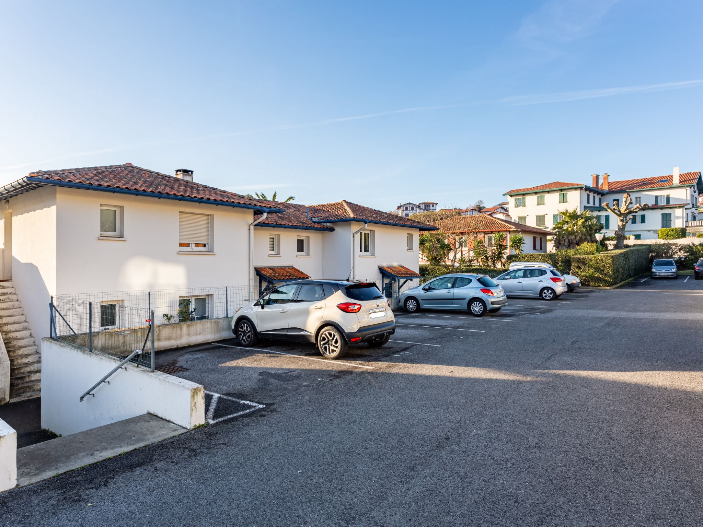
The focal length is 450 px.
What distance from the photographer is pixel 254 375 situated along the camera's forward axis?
26.4ft

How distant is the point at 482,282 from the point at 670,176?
59972mm

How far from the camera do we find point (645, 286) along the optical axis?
98.0 ft

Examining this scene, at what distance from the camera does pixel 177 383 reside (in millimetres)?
5727

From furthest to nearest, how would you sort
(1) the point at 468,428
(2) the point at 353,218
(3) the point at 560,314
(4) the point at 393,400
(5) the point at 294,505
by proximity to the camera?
1. (2) the point at 353,218
2. (3) the point at 560,314
3. (4) the point at 393,400
4. (1) the point at 468,428
5. (5) the point at 294,505

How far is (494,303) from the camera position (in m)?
15.8

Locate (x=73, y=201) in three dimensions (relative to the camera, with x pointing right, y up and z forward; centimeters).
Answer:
(-692, 154, 1125)

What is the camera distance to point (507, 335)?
38.9ft

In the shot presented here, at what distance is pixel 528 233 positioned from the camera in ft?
140

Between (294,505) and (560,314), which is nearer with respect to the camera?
(294,505)

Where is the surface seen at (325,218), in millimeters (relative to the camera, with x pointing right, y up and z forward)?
(-1209, 2105, 21031)

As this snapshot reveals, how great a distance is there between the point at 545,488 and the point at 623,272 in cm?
3473

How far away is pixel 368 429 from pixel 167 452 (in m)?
2.22

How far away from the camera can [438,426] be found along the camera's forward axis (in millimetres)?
5336

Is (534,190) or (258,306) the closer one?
(258,306)

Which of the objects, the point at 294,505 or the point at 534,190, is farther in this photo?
the point at 534,190

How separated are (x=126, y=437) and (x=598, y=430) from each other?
213 inches

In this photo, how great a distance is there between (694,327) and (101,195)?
16.7 metres

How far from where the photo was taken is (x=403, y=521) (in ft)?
11.1

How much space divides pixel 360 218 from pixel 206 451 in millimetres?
15989

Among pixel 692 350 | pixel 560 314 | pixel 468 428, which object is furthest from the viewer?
pixel 560 314

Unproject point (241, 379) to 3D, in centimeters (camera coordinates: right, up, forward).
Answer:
(-191, -202, 782)

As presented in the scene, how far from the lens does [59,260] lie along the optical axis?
11.0m
